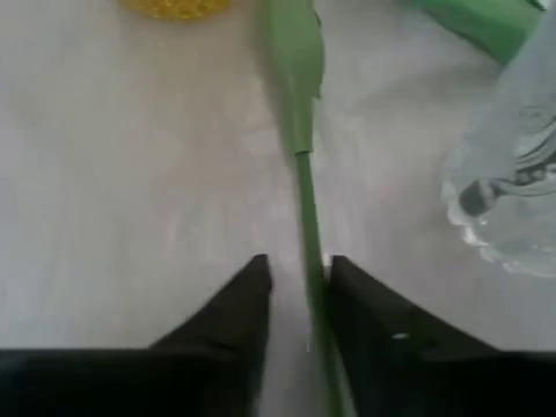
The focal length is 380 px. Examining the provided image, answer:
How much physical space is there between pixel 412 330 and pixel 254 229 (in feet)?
0.194

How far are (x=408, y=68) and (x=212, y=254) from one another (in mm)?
96

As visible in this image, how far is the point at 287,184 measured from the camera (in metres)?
0.119

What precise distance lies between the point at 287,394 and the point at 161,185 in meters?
0.070

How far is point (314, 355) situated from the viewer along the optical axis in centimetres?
10.1

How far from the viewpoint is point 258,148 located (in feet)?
0.405

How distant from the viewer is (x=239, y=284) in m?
0.084

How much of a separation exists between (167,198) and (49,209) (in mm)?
36

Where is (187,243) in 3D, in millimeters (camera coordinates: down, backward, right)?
(11, -111, -27)

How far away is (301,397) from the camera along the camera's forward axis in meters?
0.098

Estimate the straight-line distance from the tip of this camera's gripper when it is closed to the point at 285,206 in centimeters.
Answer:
2.1

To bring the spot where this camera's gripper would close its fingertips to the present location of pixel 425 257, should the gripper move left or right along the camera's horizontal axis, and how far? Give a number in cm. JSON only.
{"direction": "right", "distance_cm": 3.8}

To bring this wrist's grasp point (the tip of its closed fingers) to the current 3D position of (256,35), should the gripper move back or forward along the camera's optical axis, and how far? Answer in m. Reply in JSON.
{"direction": "forward", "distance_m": 0.030}

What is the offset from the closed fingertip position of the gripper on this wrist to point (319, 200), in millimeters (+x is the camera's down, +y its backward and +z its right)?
(-21, -8, 6)

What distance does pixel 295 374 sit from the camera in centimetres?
9.9

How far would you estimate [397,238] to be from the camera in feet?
0.377

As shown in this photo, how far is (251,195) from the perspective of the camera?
0.118m

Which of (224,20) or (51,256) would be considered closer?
(51,256)

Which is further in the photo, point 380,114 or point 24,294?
point 380,114

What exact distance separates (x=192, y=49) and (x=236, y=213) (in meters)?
0.065

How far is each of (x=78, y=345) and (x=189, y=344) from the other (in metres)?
0.061

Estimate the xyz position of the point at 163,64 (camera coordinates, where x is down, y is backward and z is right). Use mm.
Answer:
(-51, -131, -40)

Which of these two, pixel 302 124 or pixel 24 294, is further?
pixel 302 124

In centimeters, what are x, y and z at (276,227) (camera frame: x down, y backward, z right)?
(0.6, -11.4, -0.1)

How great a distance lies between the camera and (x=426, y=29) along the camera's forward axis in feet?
0.472
